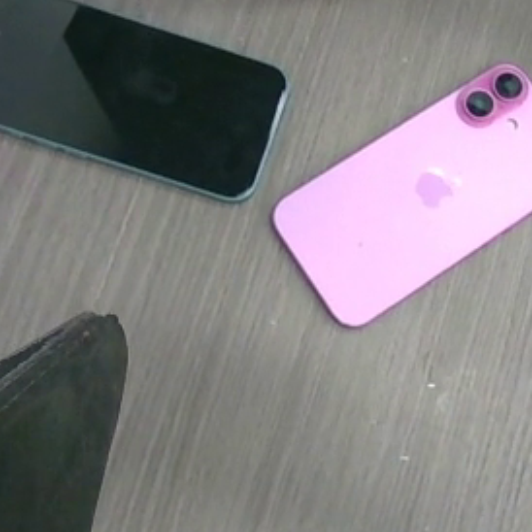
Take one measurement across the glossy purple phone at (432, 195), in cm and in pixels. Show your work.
Real size ≈ 7.0 cm
Opposite edges: (389, 132), (470, 252)
Size in pixels = sqrt((470 - 389)^2 + (252 - 132)^2) = 145 px
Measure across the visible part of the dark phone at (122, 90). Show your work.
Real size ≈ 6.8 cm
Opposite edges: (100, 159), (143, 26)
Size in pixels = sqrt((143 - 100)^2 + (159 - 26)^2) = 140 px
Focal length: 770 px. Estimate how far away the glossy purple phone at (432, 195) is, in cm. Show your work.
Distance from the camera = focal length * real size / size in pixels = 770 * 7.0 / 145 = 37.2 cm
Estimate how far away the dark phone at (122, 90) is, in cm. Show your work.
Distance from the camera = focal length * real size / size in pixels = 770 * 6.8 / 140 = 37.4 cm
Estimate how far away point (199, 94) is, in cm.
36.1
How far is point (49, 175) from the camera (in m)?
0.35
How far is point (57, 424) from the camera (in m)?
0.11
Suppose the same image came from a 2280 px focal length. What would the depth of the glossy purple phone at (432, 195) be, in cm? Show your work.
Distance from the camera = focal length * real size / size in pixels = 2280 * 7.0 / 145 = 110.1 cm
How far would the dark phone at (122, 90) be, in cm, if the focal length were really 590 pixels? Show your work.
Distance from the camera = focal length * real size / size in pixels = 590 * 6.8 / 140 = 28.7 cm
